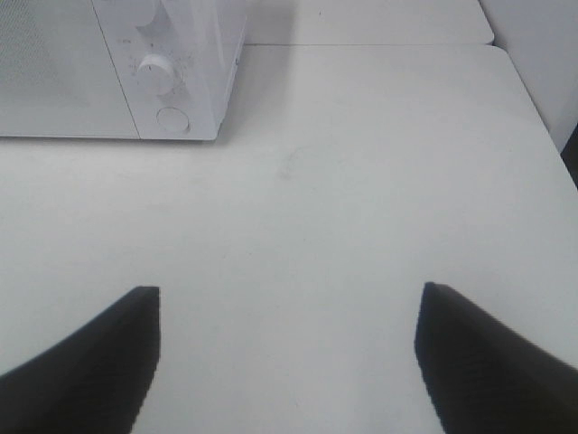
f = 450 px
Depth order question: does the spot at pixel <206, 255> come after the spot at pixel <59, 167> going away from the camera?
No
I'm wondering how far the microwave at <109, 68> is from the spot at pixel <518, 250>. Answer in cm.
Approximately 44.5 cm
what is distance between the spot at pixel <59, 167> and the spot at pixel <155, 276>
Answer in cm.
Approximately 20.9 cm
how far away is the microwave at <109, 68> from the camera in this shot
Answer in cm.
Approximately 46.7 cm
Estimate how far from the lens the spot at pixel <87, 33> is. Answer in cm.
Approximately 44.0 cm
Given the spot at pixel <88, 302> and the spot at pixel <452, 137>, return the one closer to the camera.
The spot at pixel <88, 302>
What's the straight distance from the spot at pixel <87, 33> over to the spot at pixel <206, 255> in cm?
Approximately 24.3 cm
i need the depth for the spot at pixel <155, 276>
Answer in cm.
Approximately 42.9 cm
